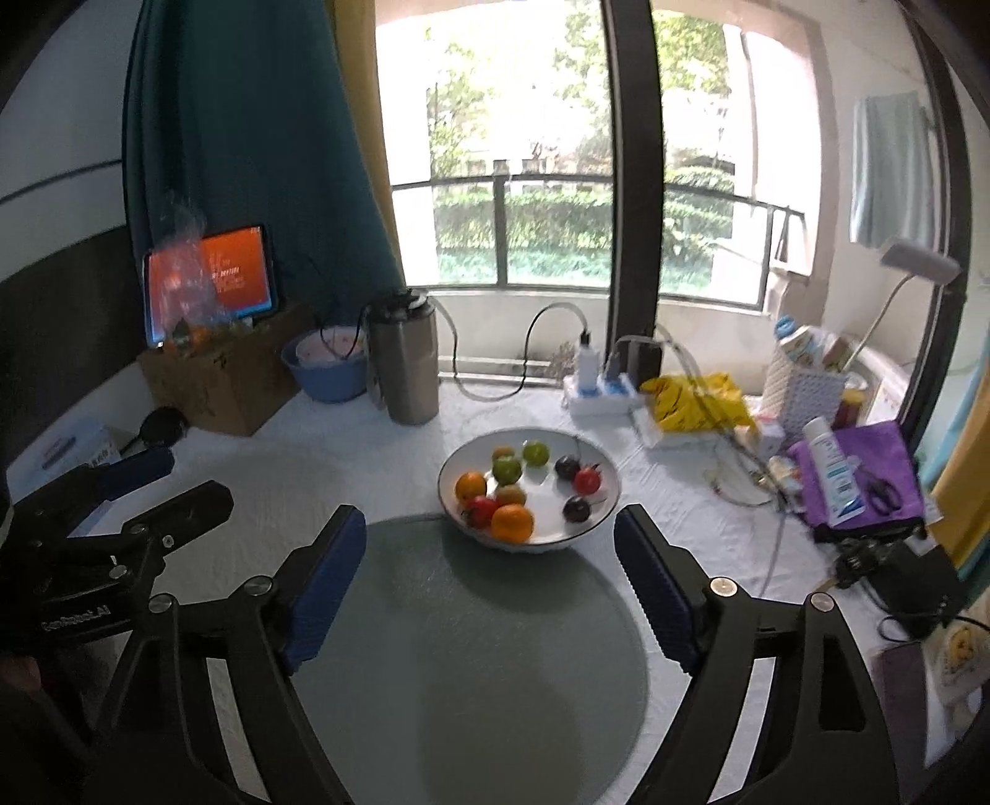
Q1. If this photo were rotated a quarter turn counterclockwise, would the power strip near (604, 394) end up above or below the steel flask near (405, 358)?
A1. above

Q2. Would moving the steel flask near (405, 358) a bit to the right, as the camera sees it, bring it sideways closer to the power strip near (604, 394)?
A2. yes

